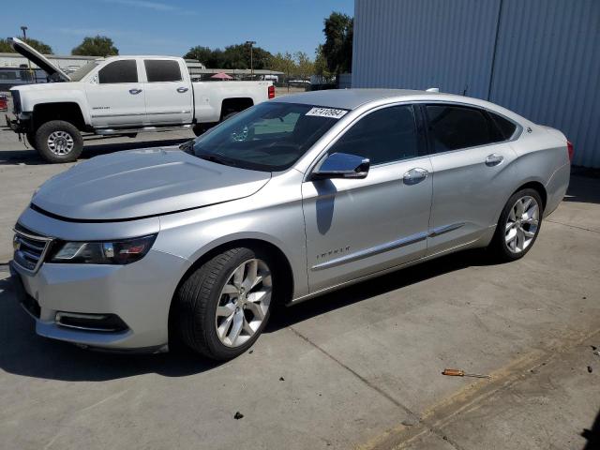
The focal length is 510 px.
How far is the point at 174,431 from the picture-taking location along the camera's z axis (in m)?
2.54

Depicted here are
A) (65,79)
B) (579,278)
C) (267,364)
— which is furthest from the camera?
(65,79)

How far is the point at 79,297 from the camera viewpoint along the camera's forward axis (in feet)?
8.89

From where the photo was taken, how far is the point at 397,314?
380 cm

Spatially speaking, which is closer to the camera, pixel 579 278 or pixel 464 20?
pixel 579 278

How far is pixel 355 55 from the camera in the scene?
15367mm

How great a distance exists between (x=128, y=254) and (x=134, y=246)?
0.17ft

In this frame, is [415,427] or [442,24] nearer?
[415,427]

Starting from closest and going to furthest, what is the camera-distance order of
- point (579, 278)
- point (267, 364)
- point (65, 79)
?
point (267, 364), point (579, 278), point (65, 79)

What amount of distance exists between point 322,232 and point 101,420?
1679mm

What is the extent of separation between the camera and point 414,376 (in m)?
3.03

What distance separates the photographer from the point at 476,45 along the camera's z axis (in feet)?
37.7

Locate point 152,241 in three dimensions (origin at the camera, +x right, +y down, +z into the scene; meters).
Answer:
(-0.79, 0.09, 2.72)

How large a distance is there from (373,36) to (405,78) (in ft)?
6.23

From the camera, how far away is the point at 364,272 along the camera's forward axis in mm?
3684

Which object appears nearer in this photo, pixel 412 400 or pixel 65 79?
pixel 412 400

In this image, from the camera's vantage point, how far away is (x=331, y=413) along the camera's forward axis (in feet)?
8.80

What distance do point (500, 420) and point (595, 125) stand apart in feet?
28.8

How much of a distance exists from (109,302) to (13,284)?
0.84 meters

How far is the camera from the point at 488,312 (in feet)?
12.6

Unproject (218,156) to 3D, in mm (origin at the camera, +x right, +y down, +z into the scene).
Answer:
(-596, -507, 3729)

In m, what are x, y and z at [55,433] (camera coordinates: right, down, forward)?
(-1.22, 1.04, 2.53)

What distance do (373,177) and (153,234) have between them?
1.60 metres
